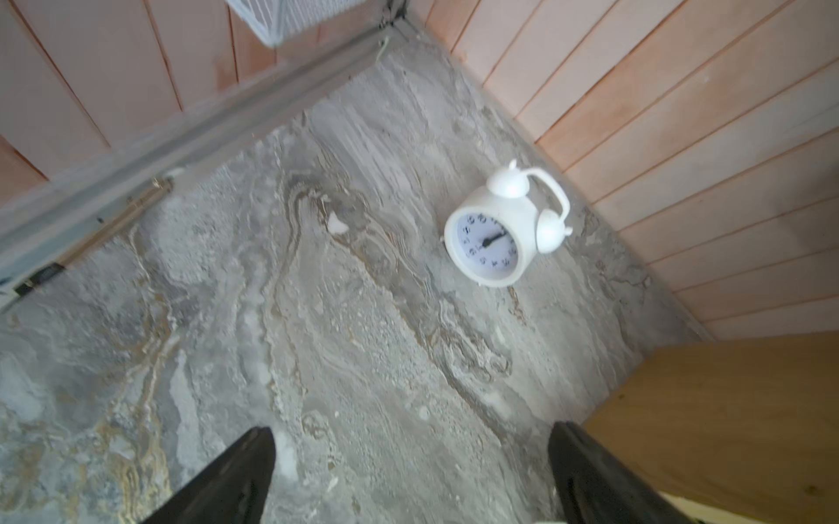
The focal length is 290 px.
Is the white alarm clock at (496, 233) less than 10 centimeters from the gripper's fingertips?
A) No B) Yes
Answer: A)
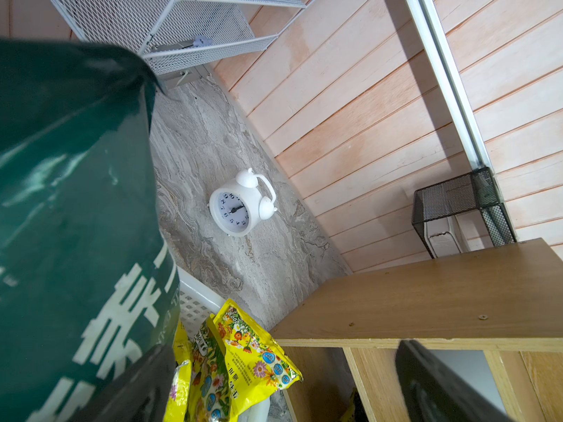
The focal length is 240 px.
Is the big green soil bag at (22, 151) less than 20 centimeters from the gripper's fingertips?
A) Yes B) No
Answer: A)
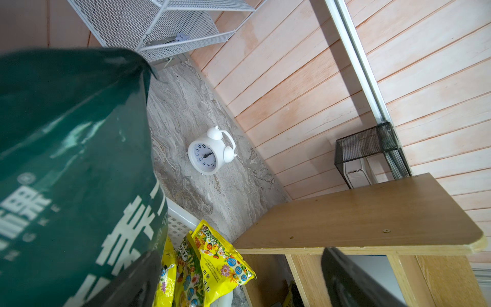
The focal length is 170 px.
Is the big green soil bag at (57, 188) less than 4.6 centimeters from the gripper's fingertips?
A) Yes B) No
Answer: B)
